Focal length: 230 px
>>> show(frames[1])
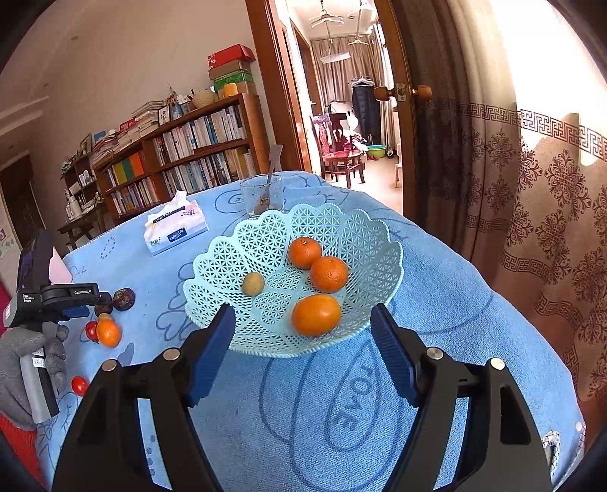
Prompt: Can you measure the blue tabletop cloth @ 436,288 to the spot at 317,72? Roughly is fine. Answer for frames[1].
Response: 203 inches or so.

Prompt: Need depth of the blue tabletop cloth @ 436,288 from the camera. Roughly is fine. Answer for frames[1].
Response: Depth: 8 inches.

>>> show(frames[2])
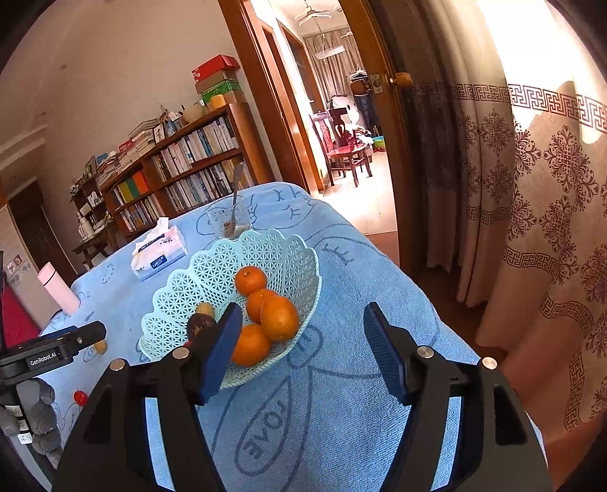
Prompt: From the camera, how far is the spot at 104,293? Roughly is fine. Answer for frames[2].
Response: Depth: 16 inches.

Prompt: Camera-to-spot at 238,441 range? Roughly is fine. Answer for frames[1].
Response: Depth: 5 inches.

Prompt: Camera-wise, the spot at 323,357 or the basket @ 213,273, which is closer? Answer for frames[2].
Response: The spot at 323,357 sits closer.

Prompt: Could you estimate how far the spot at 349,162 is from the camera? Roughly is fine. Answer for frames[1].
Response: 114 inches.

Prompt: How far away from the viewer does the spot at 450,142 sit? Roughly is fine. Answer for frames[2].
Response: Depth: 28 inches.

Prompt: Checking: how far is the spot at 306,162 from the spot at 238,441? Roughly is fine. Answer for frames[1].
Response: Somewhere around 62 inches.

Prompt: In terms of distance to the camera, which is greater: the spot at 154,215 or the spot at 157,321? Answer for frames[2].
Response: The spot at 154,215 is the farther one.

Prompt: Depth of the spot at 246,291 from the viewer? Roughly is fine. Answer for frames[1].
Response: Somewhere near 10 inches.

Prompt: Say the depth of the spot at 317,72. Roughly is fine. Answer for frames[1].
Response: About 150 inches.

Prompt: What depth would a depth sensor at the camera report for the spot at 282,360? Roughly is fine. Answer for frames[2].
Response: Approximately 8 inches.

